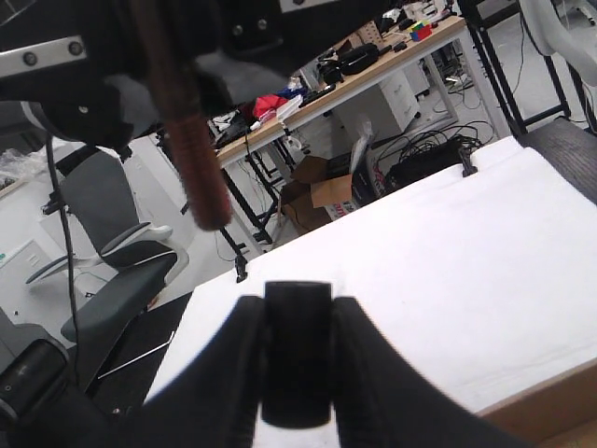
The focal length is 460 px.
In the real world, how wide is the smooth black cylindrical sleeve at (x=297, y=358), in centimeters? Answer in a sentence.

A grasp on the smooth black cylindrical sleeve at (x=297, y=358) requires a jaw opening of about 1.5 centimeters.

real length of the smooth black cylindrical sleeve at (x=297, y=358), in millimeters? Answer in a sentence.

Physically, the smooth black cylindrical sleeve at (x=297, y=358) is about 33 millimeters in length.

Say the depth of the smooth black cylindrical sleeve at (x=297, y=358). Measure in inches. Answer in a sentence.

From the viewpoint of this photo, the smooth black cylindrical sleeve at (x=297, y=358) is 4.3 inches away.

